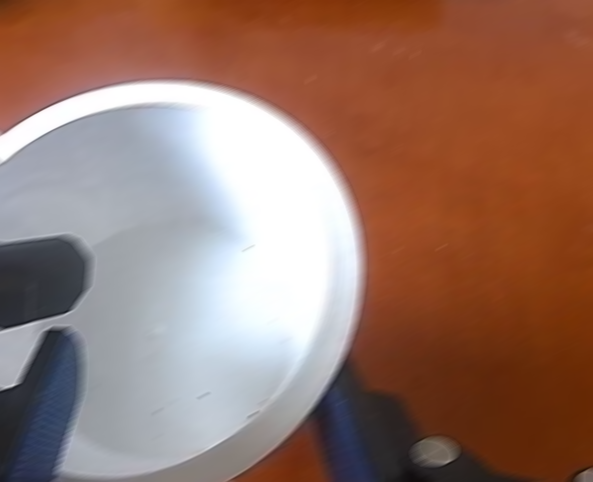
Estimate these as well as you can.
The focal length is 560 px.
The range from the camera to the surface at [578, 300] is 0.221 m.
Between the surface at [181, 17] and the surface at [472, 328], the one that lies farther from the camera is the surface at [181, 17].
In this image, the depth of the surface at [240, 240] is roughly 0.157 m.
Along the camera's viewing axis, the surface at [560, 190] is 0.253 m out.
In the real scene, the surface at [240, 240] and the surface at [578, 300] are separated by 0.155 m, point to point.
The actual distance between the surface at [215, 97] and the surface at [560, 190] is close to 0.189 m.
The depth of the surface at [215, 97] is 0.140 m.
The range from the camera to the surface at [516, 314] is 0.218 m.
